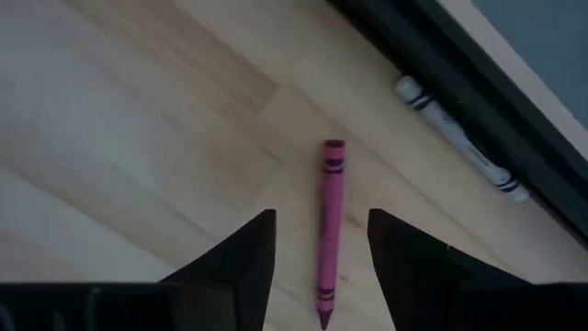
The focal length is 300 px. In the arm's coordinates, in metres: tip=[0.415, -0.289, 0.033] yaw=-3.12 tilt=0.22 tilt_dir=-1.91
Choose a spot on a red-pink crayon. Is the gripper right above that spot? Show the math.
Red-pink crayon: pixel (333, 156)
Going straight down, the gripper lands at: (315, 198)
Offset right in the image: about 0.006 m
Offset up in the image: about 0.020 m
Image right, in the arm's axes = (cos(yaw), sin(yaw)) = (cos(-3.12), sin(-3.12)) = (-1.000, -0.022)
Image up, in the arm's axes = (-sin(yaw), cos(yaw)) = (0.022, -1.000)
Move = offset right * image right + offset up * image up = 0.006 * (-1.000, -0.022) + 0.020 * (0.022, -1.000) = (-0.006, -0.020) m
Target = tip + move = (0.415, -0.289) + (-0.006, -0.020) = (0.409, -0.309) m
Distance to move = sqrt((-0.006)^2 + (-0.020)^2) = 0.021 m
Lined up (within 0.02 m)? 0.021 >= 0.02, so no
